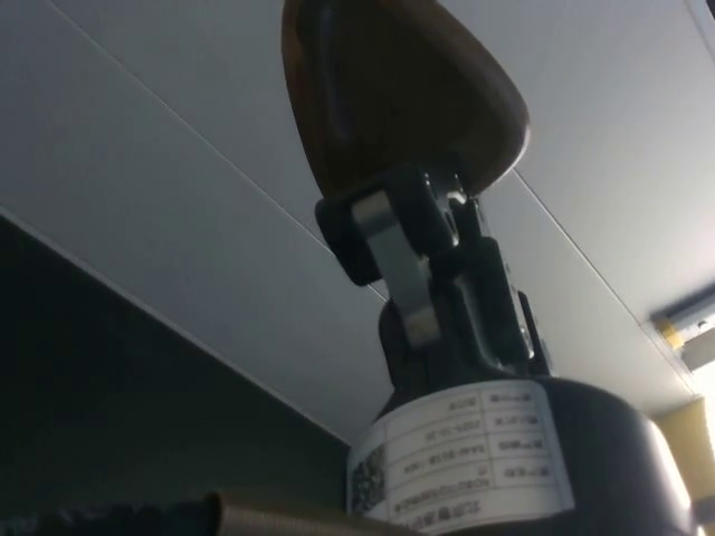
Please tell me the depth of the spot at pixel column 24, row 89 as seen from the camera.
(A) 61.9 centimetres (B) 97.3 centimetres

(A)

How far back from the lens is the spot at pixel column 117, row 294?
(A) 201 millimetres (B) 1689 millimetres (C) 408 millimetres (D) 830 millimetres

(D)

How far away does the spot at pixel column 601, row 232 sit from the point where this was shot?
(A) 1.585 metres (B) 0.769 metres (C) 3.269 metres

(B)

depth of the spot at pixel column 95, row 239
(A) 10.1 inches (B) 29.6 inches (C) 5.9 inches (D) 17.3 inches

(B)

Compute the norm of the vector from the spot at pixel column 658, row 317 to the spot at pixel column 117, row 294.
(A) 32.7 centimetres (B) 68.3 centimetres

(B)

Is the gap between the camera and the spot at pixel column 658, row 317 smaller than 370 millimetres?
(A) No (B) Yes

(A)

